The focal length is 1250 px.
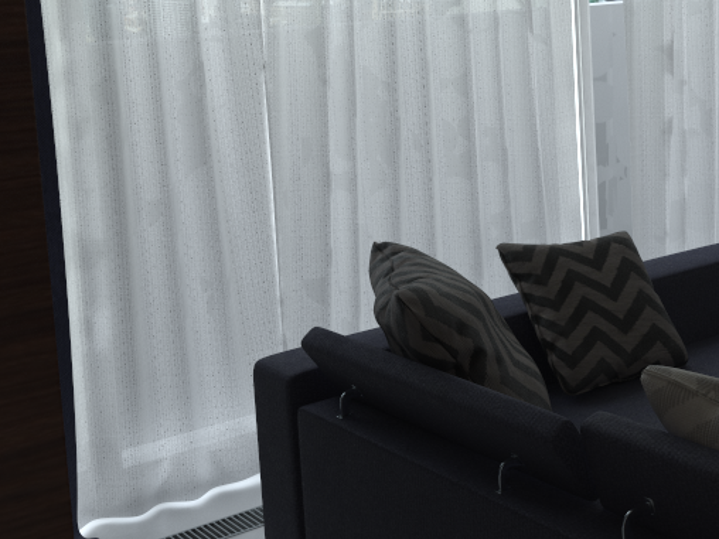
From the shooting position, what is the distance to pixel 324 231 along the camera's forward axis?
3.47 metres

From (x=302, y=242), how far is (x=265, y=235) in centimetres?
13

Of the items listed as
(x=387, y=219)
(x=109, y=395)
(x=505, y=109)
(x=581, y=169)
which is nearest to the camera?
(x=109, y=395)

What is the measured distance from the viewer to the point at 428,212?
12.1 ft

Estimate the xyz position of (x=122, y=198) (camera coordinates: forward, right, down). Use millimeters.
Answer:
(3138, -583, -178)

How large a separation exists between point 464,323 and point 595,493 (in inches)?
18.2

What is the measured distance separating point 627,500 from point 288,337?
5.30ft

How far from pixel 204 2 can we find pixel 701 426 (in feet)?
6.12

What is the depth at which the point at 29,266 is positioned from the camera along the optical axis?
4.34ft

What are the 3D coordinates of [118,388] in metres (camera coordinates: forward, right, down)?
(3.27, -0.60, 0.29)

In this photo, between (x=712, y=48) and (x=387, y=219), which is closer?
(x=387, y=219)

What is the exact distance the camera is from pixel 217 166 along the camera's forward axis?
332cm

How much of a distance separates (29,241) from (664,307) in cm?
235

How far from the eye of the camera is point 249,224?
339cm

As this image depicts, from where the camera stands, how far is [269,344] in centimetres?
348

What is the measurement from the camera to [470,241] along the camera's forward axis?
377cm

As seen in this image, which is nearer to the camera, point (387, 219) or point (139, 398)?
point (139, 398)

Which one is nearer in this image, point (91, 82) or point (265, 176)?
point (91, 82)

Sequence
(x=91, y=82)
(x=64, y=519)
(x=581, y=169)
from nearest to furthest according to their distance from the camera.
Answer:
(x=64, y=519) < (x=91, y=82) < (x=581, y=169)

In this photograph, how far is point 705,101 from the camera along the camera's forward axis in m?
4.18

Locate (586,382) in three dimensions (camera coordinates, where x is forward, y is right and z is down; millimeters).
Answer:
(2959, 534, 264)

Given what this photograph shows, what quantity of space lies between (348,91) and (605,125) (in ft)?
3.87

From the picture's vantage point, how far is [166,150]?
3.21 m
